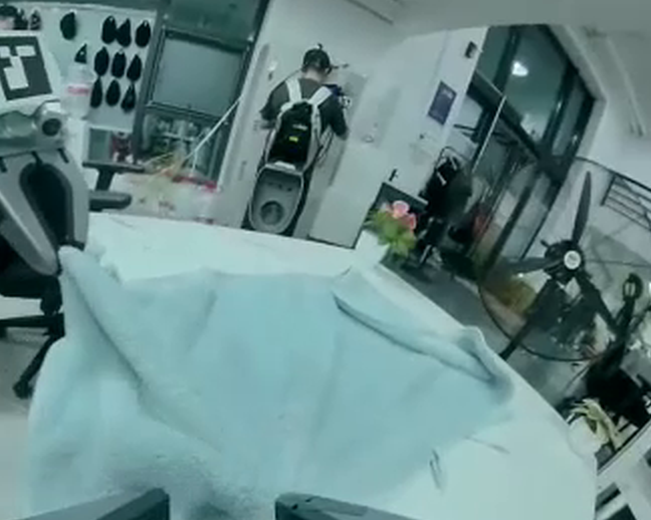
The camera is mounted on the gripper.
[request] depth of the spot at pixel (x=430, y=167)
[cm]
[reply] 404.9 centimetres
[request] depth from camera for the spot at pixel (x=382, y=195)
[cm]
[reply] 367.5 centimetres
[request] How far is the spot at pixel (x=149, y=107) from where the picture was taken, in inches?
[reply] 106.0 inches
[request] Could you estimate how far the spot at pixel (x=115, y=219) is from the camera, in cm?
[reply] 40.1 centimetres
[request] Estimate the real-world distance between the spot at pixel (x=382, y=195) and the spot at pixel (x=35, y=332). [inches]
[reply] 137.6 inches
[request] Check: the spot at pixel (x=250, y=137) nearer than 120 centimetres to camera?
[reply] No
